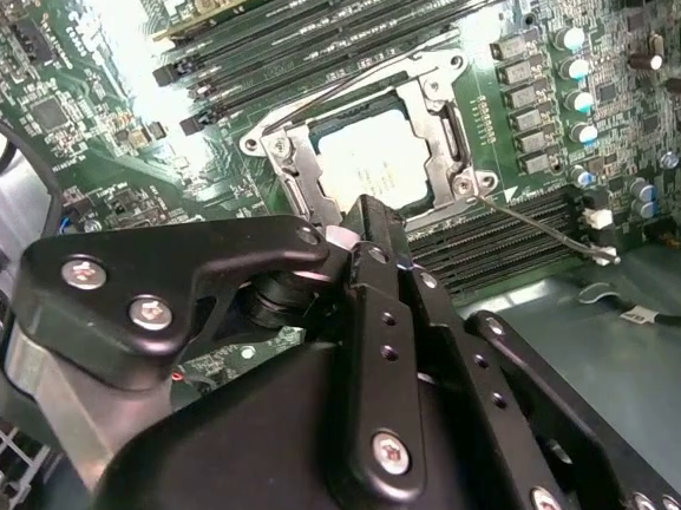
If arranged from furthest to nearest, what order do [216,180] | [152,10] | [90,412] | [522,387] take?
[216,180] → [152,10] → [522,387] → [90,412]

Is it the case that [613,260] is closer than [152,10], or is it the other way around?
[152,10]

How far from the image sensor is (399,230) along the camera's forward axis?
5.97 inches

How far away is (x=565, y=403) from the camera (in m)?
0.10

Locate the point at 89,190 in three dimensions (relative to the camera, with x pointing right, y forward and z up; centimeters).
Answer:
(-11.8, 21.7, 3.0)

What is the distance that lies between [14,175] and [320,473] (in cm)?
23.5

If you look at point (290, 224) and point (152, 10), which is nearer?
point (290, 224)

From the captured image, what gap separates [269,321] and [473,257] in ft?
0.50

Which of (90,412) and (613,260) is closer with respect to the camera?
(90,412)

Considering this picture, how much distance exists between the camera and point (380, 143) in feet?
0.66

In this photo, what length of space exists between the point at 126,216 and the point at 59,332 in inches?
6.75

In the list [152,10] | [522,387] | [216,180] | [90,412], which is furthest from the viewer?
[216,180]

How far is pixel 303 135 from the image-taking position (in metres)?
0.20

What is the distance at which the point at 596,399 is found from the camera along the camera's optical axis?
18.1 centimetres

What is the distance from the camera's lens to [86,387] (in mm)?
66

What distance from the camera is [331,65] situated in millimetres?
193

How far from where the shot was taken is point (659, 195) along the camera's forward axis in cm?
22.6

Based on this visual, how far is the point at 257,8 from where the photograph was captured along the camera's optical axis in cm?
18.2

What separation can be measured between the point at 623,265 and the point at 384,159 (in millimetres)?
136

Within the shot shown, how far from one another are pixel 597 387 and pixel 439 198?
0.333 ft

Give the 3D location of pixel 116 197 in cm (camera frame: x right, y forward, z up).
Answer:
(-10.6, 21.9, 2.7)

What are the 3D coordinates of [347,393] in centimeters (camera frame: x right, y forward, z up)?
(0.1, 7.1, -2.1)

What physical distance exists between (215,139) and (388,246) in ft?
0.36
